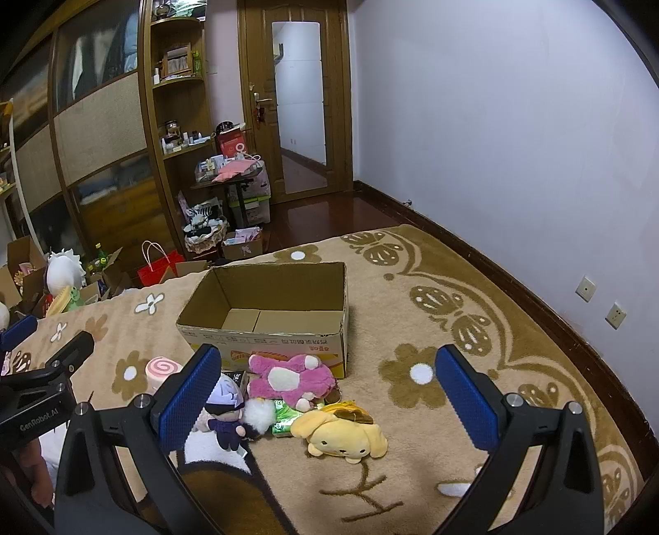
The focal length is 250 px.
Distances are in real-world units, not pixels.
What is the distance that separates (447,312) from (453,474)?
0.989ft

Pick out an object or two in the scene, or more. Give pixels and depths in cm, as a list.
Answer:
- yellow dog plush (344,438): 24.3 cm
- pink plush (290,381): 30.2 cm

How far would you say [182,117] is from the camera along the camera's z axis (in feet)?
3.883

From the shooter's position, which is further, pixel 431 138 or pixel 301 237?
pixel 301 237

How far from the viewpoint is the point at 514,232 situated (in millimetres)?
1010

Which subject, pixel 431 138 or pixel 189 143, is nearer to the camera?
pixel 189 143

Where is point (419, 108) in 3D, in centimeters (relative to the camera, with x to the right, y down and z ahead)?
(57.6, -105.0, 129.5)

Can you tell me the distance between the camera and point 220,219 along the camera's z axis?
4.992ft

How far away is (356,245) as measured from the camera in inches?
25.83

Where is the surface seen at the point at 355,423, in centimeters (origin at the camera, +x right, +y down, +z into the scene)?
(3.1, 17.4, 25.6)

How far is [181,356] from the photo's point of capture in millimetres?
400

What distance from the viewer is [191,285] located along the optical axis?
57.0 centimetres

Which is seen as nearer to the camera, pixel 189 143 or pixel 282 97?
pixel 189 143

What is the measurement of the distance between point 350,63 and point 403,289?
217.9 cm

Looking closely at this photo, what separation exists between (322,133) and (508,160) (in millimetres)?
1582

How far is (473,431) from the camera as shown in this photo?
65 millimetres

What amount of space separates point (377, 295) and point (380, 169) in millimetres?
1738

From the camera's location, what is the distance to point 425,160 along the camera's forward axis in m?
1.445
